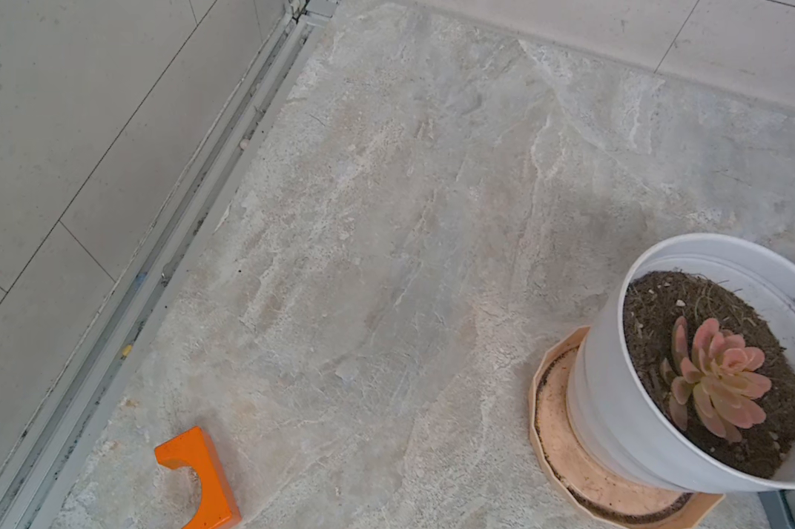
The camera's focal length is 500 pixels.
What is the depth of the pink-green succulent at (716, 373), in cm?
27.0
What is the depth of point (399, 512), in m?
0.33
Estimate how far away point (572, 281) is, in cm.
40.3
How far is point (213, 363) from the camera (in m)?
0.36
